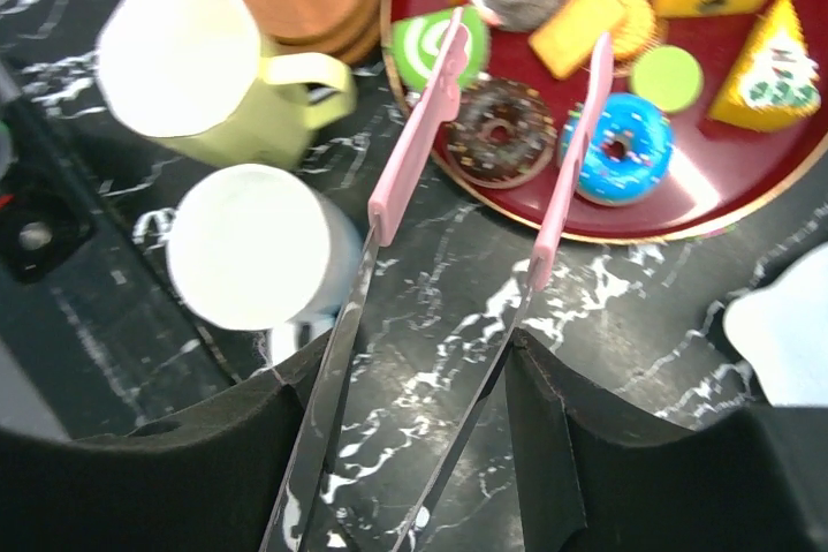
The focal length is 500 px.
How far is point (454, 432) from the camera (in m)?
0.332
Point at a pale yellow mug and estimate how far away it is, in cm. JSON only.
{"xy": [200, 87], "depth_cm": 24.2}
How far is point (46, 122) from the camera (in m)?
0.373
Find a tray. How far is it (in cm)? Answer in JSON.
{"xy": [736, 166], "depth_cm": 32.1}
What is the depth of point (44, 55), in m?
0.376
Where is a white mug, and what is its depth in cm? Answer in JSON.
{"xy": [261, 247], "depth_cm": 26.6}
